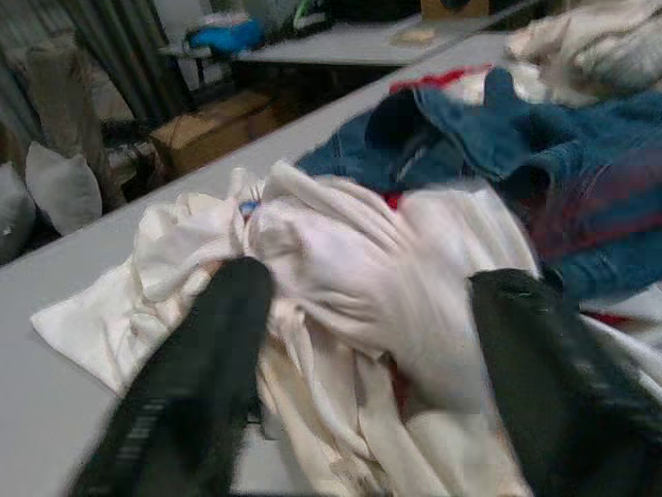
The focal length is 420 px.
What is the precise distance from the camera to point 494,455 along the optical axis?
0.189 m

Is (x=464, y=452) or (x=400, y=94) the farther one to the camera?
(x=400, y=94)

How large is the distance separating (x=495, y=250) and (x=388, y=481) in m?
0.137

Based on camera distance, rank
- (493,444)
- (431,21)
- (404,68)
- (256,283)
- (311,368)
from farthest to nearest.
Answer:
(431,21)
(404,68)
(311,368)
(493,444)
(256,283)

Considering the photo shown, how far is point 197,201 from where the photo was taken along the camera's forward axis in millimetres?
483

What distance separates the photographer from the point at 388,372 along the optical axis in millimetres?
244

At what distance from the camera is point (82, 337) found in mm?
400

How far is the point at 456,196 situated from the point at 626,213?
0.107 metres

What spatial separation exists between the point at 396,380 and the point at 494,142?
0.220 meters

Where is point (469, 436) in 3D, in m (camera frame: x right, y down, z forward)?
(0.062, 0.087, 0.195)

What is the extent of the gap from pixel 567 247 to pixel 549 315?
0.218 m

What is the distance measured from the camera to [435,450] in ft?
0.671

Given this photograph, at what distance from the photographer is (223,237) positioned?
0.403 meters

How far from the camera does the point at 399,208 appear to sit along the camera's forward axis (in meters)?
0.319

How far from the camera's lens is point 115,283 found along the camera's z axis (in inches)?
18.19

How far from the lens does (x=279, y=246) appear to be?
11.20 inches

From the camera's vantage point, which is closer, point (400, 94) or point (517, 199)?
point (517, 199)

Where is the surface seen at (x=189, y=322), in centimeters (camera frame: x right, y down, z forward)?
(-2.6, 1.3, 7.5)

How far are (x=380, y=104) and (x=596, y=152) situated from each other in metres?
0.195

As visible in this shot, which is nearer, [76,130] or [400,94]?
[400,94]

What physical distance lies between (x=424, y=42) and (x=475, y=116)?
648 millimetres

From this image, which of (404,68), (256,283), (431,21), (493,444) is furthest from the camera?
(431,21)

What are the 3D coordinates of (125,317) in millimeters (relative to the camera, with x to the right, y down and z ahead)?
(-200, 66, 404)
